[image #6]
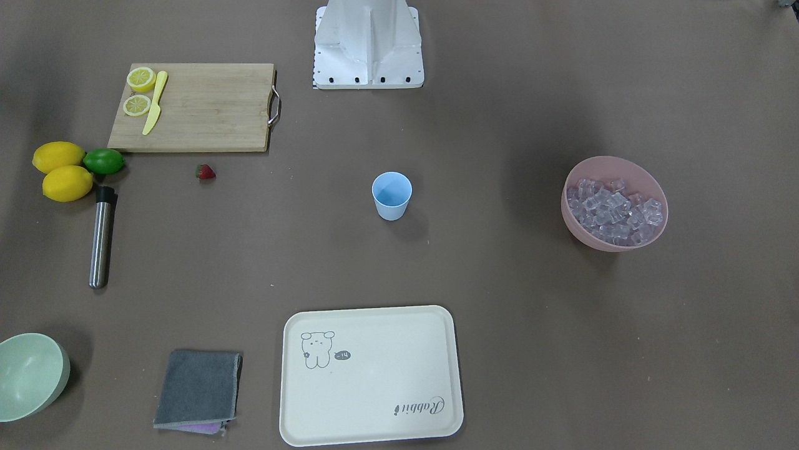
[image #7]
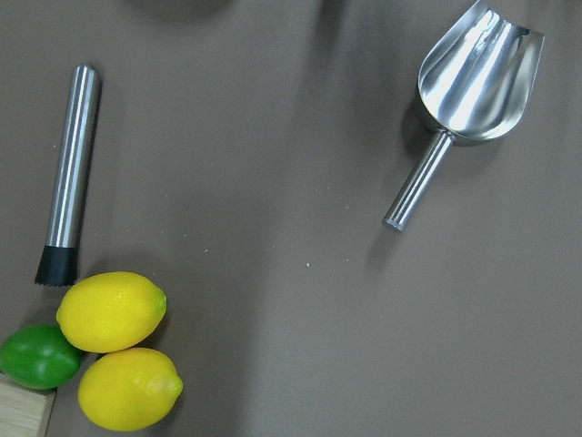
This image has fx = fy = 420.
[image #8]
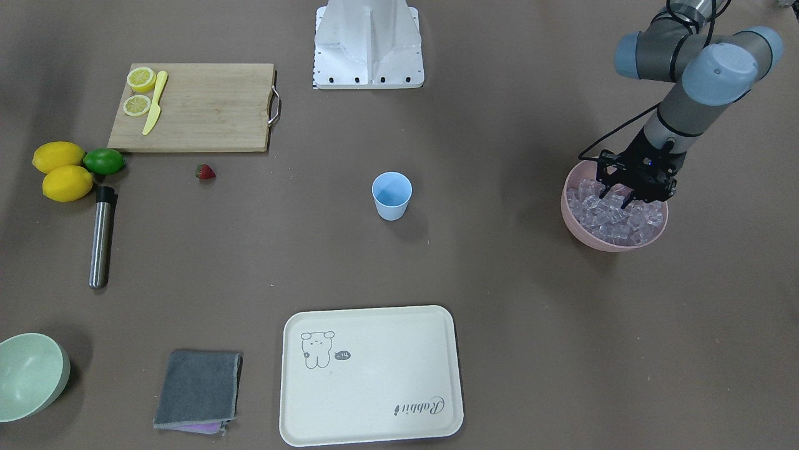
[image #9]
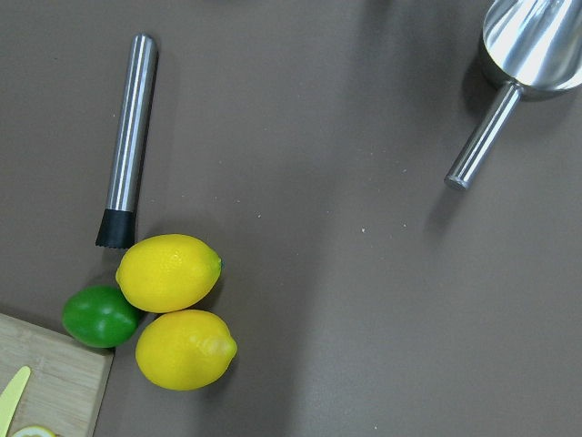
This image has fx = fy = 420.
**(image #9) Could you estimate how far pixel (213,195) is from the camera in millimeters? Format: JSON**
{"estimate_mm": 402}

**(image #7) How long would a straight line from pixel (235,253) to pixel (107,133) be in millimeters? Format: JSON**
{"estimate_mm": 170}

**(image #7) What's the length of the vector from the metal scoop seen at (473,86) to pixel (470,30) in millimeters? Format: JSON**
{"estimate_mm": 50}

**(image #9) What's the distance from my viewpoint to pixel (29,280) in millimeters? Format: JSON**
{"estimate_mm": 421}

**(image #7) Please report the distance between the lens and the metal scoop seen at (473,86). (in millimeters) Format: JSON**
{"estimate_mm": 371}

